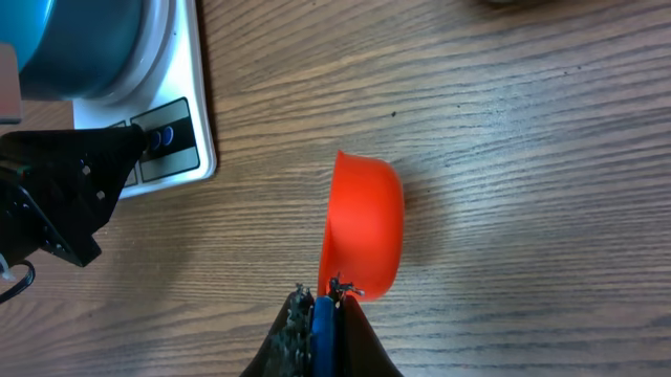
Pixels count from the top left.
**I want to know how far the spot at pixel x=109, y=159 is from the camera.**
Roughly 252 mm.

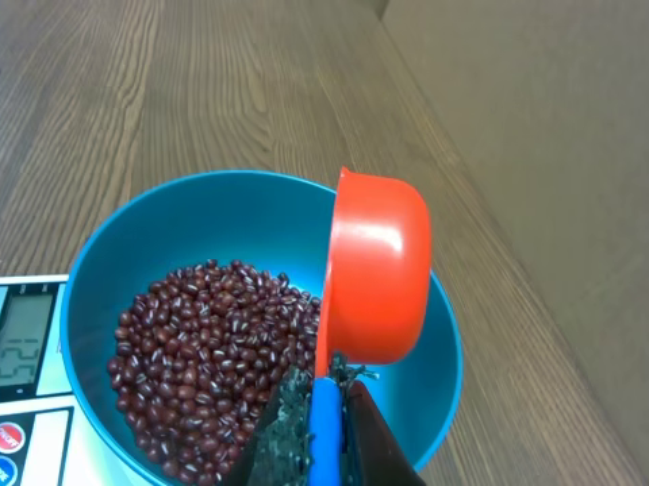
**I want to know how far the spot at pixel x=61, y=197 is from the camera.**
Roughly 315 mm.

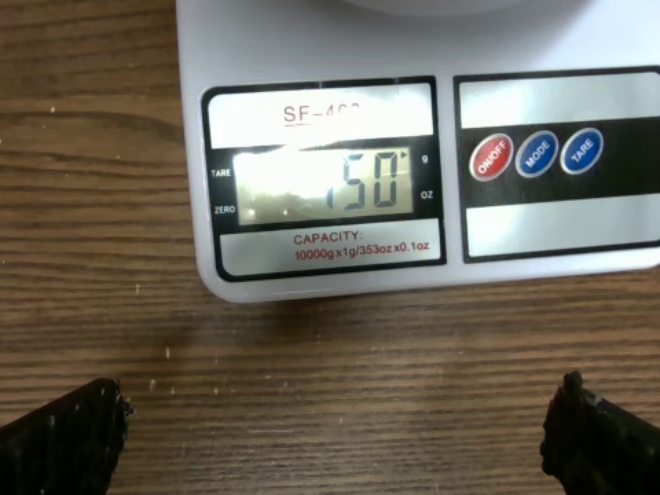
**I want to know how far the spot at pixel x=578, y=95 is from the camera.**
Roughly 133 mm.

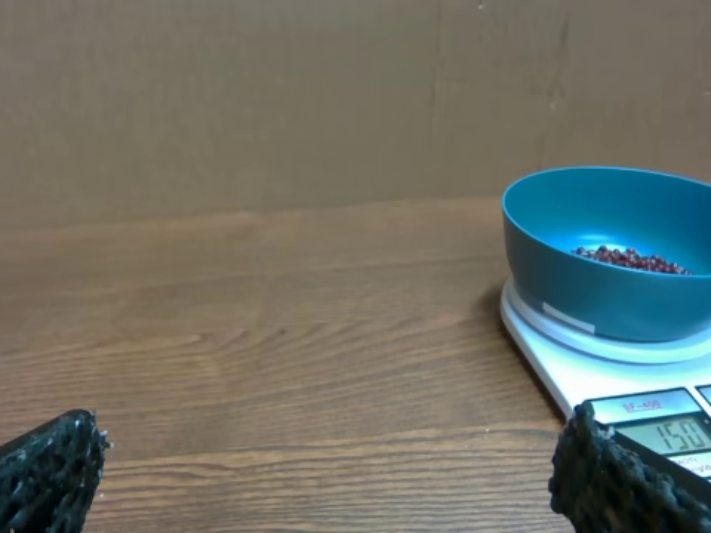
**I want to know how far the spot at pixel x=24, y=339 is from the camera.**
Roughly 392 mm.

